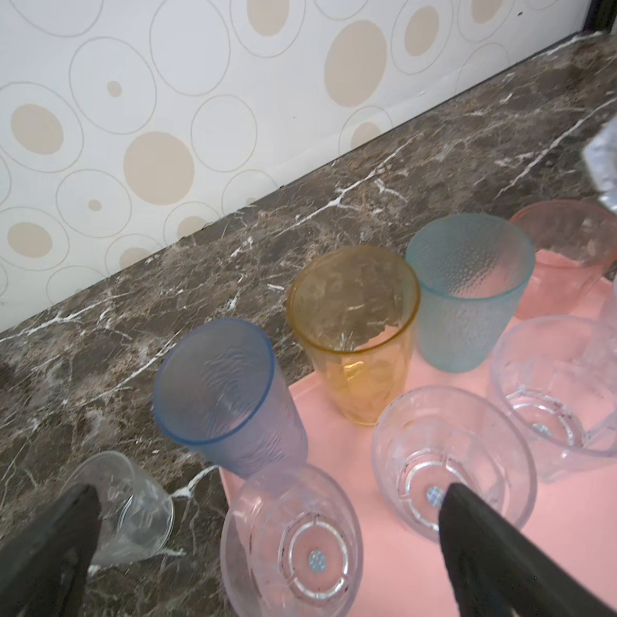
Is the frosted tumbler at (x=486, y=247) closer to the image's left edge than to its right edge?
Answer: No.
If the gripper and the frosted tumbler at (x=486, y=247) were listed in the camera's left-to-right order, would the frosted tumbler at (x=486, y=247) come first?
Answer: No.
